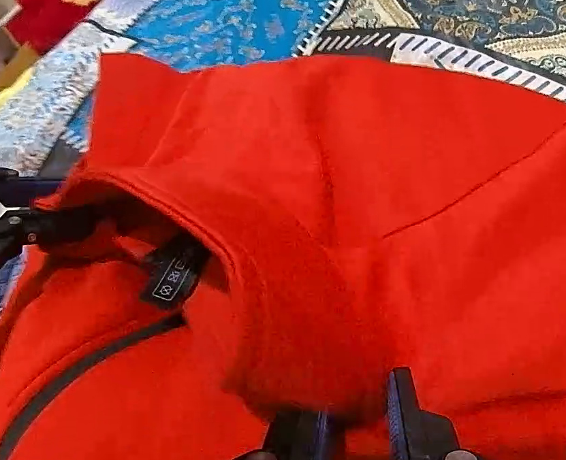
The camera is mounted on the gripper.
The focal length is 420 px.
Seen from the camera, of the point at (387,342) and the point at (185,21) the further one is the point at (185,21).
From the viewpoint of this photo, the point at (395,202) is 16.2 centimetres away.
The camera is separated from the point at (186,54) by 42.3 centimetres.
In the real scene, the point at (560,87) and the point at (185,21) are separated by 40.1 centimetres, point to point.
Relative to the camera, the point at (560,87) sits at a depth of 22.3 centimetres.
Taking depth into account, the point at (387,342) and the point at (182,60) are 39.5 centimetres apart.
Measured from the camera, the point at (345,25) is 32.6 centimetres away.
